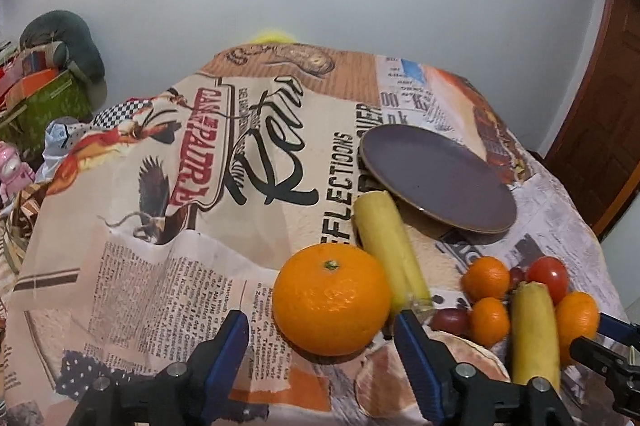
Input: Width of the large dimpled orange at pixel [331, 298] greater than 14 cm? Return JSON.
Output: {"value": false}
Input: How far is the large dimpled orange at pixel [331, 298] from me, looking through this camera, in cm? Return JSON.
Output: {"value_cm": 13.4}
